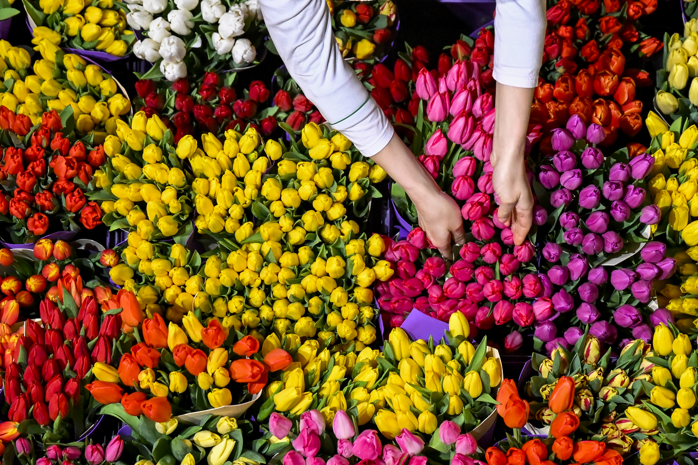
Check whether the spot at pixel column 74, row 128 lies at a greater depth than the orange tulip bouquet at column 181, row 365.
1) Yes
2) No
1) Yes

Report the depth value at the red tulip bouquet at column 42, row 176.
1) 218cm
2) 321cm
1) 218cm

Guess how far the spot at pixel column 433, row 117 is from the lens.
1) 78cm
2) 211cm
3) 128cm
2) 211cm

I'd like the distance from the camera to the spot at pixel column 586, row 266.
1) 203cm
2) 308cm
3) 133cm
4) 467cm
1) 203cm

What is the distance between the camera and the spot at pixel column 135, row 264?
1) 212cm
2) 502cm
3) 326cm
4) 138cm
1) 212cm

